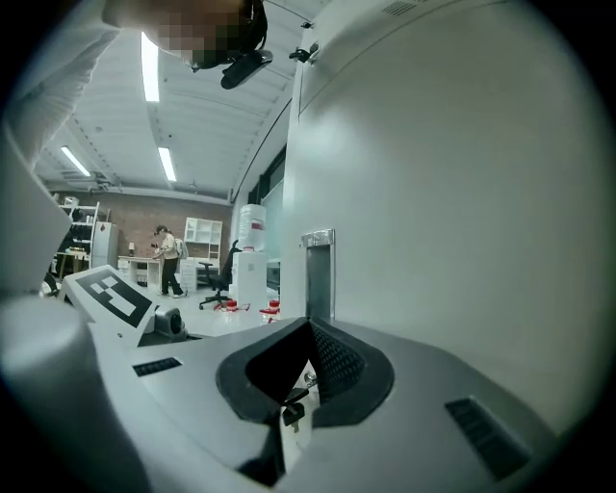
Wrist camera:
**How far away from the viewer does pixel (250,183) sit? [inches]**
~129.3 inches

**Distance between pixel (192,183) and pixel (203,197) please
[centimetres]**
~51.8 centimetres

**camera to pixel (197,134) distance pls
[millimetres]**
~1790 millimetres

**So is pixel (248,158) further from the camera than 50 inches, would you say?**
Yes

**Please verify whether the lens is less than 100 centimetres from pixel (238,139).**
No

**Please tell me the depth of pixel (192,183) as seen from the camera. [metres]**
~3.136 metres

